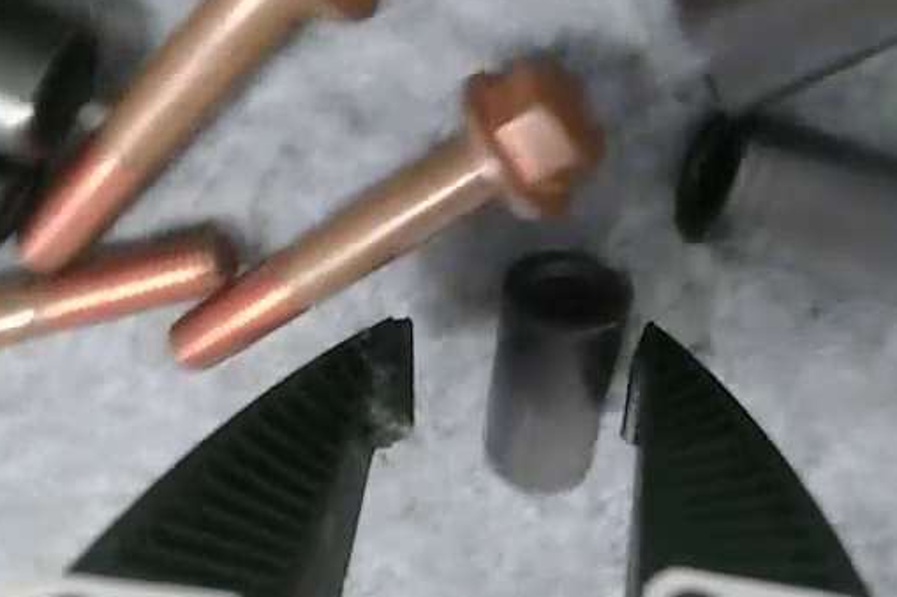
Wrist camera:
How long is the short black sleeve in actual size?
A ruler laid along the short black sleeve would read about 38 millimetres.
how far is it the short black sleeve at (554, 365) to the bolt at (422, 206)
The distance from the short black sleeve to the bolt is 30 millimetres.
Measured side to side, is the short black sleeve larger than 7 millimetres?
Yep.
